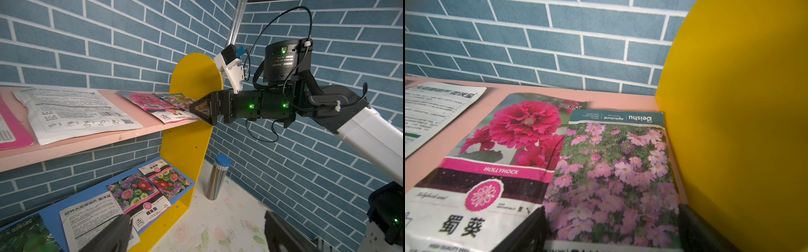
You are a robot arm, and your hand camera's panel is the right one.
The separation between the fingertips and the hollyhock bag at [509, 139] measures 4.9 inches.
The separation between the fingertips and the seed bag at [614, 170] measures 1.2 inches.
